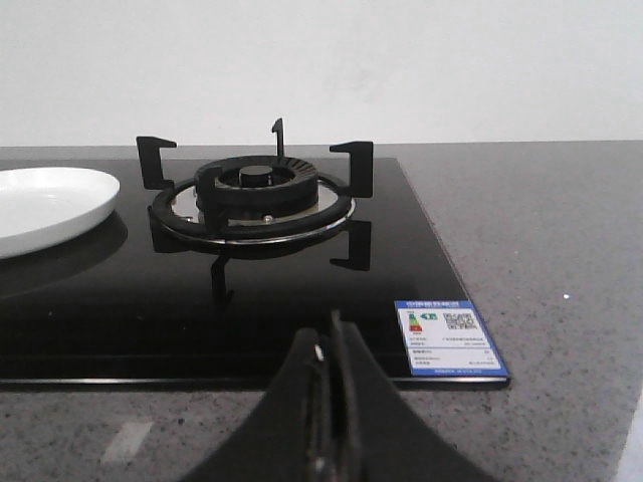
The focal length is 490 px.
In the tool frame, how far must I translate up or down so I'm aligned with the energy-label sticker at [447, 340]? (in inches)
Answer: Go 3.1 in down.
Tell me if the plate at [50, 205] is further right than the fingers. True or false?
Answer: false
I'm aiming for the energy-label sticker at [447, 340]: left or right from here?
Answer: Right.
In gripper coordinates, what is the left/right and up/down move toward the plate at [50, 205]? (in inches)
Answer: The gripper should go 9.7 in left and 2.6 in down.
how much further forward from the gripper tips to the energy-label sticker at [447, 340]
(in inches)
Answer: Approximately 5.1 in.
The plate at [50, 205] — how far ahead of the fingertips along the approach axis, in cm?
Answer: Around 32.9 cm forward.
